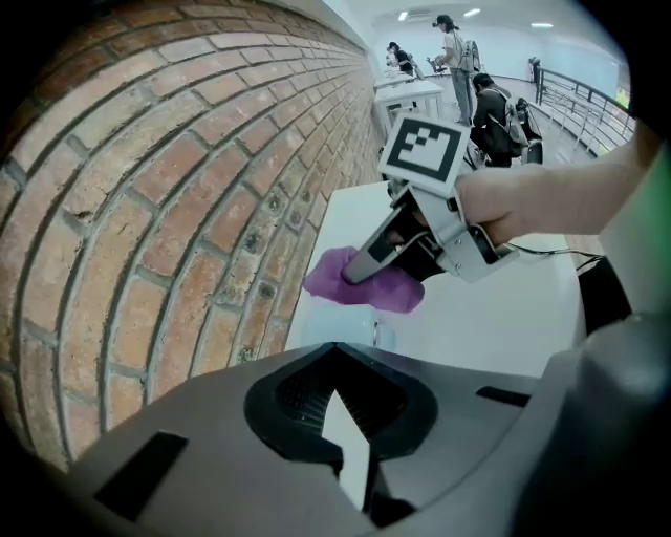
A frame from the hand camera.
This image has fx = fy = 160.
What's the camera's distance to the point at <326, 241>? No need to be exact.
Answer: It's roughly 41 cm from the lens.
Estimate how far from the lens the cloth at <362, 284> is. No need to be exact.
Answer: Close to 19 cm.
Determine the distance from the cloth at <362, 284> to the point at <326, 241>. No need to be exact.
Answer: Estimated: 24 cm.
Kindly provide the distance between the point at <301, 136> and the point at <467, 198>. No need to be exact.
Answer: That's roughly 43 cm.
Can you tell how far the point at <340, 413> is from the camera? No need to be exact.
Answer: It's roughly 23 cm from the lens.
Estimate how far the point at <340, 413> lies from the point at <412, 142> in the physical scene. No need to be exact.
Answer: About 40 cm apart.
